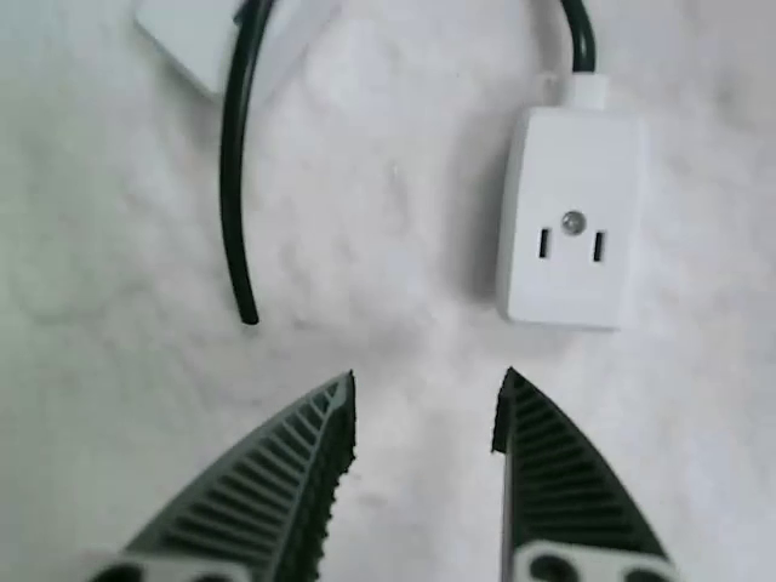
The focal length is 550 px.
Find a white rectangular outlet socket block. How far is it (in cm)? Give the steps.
Location: (577, 158)
Endpoints: (556, 323), (586, 108)
Span in pixels = √((586 - 556)² + (323 - 108)²) = 217 px
Actual span ≈ 4.8 cm
Depth = focal length · actual span / span in pixels = 550 · 4.8 / 217 = 12.2 cm
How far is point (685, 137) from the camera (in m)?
0.125
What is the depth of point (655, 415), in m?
0.146
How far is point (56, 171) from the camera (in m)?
0.140
